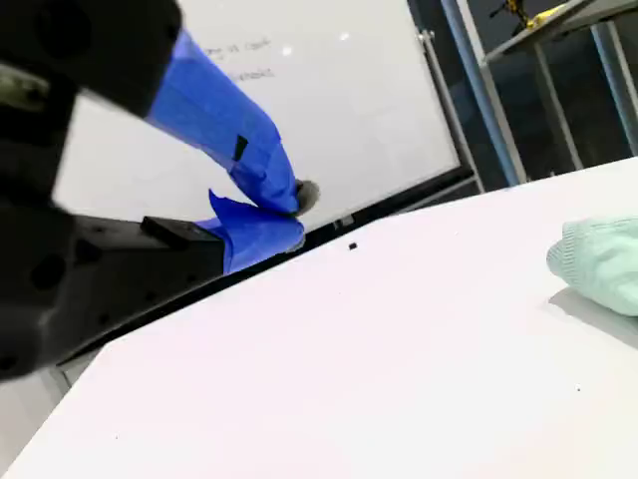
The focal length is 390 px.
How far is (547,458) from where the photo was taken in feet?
0.305

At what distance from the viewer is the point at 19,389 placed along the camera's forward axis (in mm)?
662

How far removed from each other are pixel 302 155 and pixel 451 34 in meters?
0.856

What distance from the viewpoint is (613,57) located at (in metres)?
1.279

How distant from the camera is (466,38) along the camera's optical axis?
4.259 ft

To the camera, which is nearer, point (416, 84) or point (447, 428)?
point (447, 428)

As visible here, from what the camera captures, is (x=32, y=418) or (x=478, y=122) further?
(x=478, y=122)

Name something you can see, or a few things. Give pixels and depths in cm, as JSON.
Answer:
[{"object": "shirt", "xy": [598, 264], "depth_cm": 13.4}, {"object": "whiteboard", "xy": [329, 89], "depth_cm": 84.4}]

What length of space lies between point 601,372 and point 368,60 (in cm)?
88.3

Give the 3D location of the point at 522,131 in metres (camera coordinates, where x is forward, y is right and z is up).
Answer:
(1.406, 0.724, 0.410)

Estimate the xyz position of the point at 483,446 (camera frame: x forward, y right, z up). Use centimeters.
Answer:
(10.5, 4.4, -5.4)

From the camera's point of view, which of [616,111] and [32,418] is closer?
[32,418]

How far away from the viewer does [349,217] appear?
885mm

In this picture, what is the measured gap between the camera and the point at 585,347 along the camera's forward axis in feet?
0.416

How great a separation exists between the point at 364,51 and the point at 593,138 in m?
0.968

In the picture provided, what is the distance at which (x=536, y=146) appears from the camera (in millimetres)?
1404

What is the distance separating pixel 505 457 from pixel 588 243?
0.084 m

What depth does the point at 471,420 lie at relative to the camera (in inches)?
4.60
